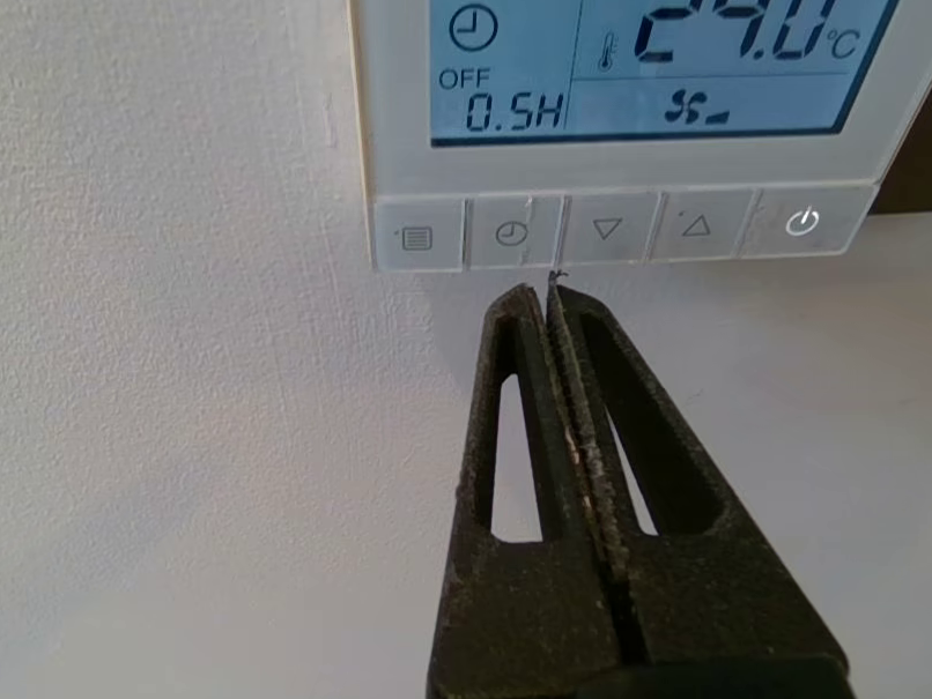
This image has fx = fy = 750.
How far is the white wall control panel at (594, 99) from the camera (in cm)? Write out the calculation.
True size ≈ 8.3 cm
Endpoints: (357, 99), (925, 99)
Size in the image = 925 - 357 = 568 px
Distance from the camera = focal length * true size / size in the image = 750 * 8.3 / 568 = 11.0 cm
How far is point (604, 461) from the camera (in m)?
0.091
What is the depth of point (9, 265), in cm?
13.9
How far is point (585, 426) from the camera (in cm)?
9.6
